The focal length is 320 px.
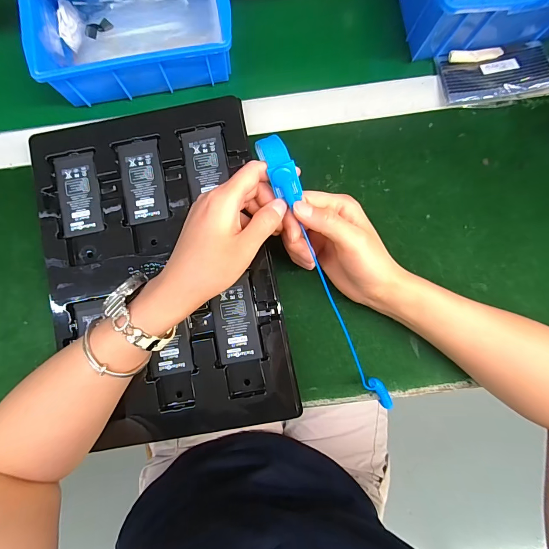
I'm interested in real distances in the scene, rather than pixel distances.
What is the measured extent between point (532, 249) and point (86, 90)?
506mm

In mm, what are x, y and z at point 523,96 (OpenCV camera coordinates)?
(273, -198, 360)

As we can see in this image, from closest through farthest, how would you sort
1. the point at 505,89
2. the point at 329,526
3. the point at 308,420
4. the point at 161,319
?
the point at 161,319, the point at 329,526, the point at 505,89, the point at 308,420

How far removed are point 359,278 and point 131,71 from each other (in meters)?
0.305

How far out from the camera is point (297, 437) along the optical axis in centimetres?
48.1

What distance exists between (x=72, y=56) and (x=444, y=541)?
146.7 cm

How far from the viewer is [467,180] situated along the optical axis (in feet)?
1.187

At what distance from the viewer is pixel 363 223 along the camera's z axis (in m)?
0.280

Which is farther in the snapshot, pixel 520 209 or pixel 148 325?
pixel 520 209

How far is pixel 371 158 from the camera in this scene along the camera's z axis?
358 millimetres

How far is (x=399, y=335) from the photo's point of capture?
1.169 feet

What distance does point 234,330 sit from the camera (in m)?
0.324

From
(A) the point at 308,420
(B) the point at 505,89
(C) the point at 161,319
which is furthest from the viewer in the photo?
(A) the point at 308,420

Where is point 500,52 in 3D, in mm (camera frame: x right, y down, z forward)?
(246, -244, 353)

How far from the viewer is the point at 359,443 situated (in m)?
0.476

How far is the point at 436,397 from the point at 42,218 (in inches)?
44.57

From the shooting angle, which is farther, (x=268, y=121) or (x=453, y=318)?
(x=268, y=121)

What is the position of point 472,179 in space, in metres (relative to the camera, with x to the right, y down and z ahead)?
(0.217, -0.106, 0.363)

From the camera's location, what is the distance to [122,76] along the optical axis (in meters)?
0.312

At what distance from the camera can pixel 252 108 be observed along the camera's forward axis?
1.169 feet

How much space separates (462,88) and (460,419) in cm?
96.8

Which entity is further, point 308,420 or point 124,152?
point 308,420

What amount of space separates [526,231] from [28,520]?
1.711ft
